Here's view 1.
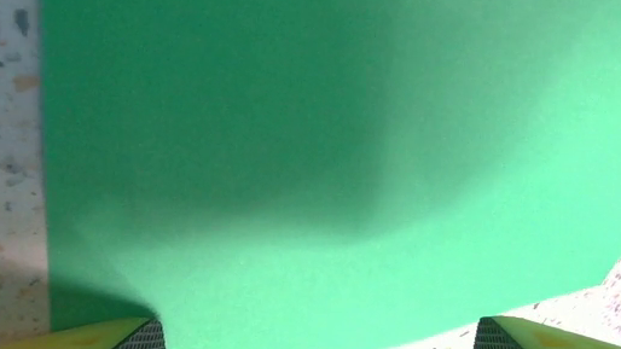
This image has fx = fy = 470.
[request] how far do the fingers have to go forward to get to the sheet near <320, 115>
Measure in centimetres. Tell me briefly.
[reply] Close to 1.0 cm.
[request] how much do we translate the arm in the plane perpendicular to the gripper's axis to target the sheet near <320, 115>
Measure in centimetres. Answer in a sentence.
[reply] Move 0.1 cm to the right and 4.3 cm up to align with the sheet near <320, 115>.
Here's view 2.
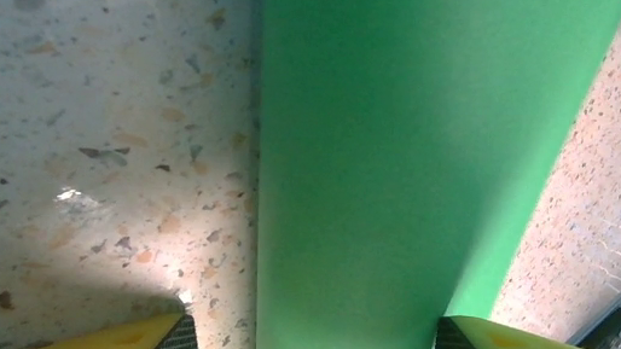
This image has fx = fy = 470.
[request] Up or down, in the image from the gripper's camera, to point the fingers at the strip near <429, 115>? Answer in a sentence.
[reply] Shift up, then it points at the strip near <429, 115>.
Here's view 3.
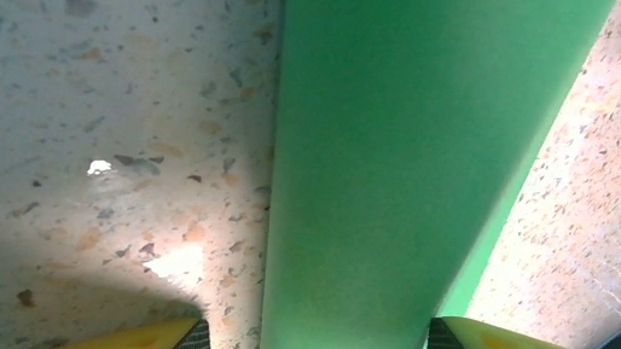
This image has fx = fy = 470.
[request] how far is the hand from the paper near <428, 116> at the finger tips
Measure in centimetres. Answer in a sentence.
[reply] It's 5.1 cm.
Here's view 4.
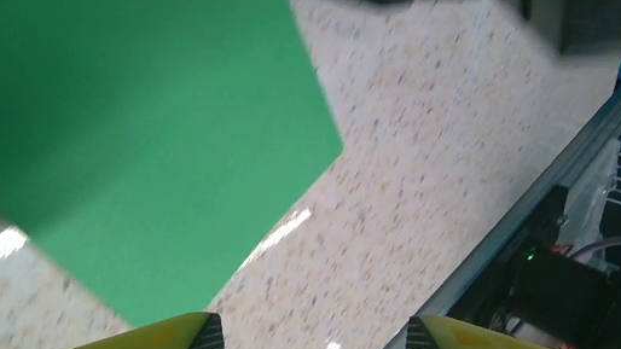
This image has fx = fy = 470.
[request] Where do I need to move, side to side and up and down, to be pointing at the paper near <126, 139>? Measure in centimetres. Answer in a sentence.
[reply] Translate 4.7 cm to the left and 2.5 cm up.
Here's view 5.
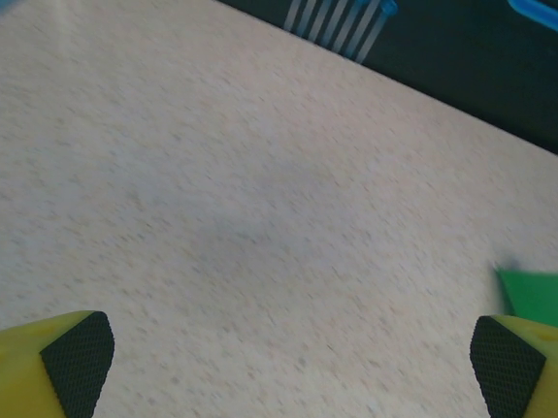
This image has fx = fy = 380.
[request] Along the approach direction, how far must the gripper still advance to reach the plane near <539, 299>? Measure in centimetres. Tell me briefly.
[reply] About 21.2 cm along the axis.
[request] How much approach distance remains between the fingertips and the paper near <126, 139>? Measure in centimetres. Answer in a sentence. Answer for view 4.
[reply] It's 3.9 cm.
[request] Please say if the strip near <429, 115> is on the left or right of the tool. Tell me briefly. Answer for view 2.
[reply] Right, as far as I can tell.
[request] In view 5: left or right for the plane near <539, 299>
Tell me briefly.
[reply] My answer: right.
